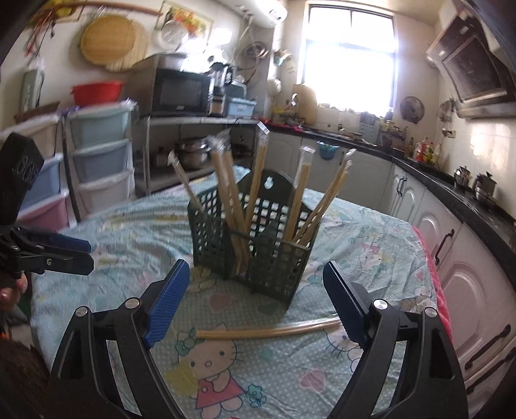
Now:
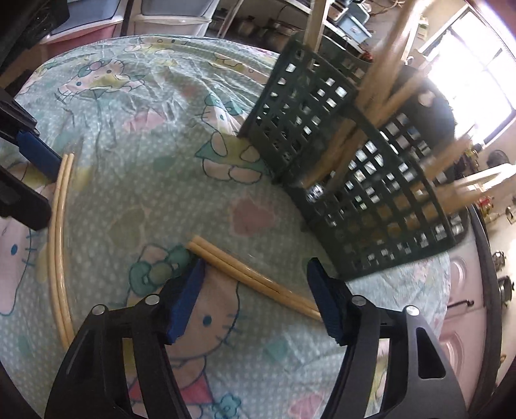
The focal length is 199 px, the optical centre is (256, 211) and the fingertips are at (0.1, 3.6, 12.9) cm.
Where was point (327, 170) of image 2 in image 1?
[241, 260]
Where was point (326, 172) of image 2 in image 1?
[242, 262]
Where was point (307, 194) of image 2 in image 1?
[241, 277]
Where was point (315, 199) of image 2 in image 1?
[245, 277]
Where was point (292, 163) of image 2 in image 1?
[225, 266]
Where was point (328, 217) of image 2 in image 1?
[256, 281]
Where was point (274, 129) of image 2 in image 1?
[208, 254]
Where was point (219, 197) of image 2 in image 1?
[200, 300]
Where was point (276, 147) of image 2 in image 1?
[215, 262]
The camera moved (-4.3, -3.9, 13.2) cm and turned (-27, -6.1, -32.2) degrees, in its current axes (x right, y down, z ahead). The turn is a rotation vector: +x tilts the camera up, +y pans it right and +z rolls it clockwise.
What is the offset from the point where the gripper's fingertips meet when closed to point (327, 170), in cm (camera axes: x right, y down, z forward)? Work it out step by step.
Match in image 1: (241, 260)
Lens distortion: too large to triangulate
Estimated depth ≈ 13.8 cm
Right of the camera ≈ 5.3 cm
Down from the camera ≈ -3.1 cm
Offset = (right, down, depth) - fingertips = (5.3, -3.1, 13.8) - (0.1, 3.6, 12.9) = (5.2, -6.7, 0.9) cm
If I closed now, would that point be between the fingertips? no
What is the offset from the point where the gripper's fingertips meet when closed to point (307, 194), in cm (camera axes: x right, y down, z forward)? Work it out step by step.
Match in image 1: (241, 277)
Lens distortion: too large to triangulate
Estimated depth ≈ 15.9 cm
Right of the camera = (x - centre x) * depth / focal length = (307 - 256) * 15.9 / 199 = 4.1 cm
Down from the camera = (y - centre y) * depth / focal length = (194 - 211) * 15.9 / 199 = -1.4 cm
Offset = (right, down, depth) - fingertips = (4.1, -1.4, 15.9) - (0.1, 3.6, 12.9) = (4.0, -5.0, 3.0) cm
If I closed now, would that point be between the fingertips? no
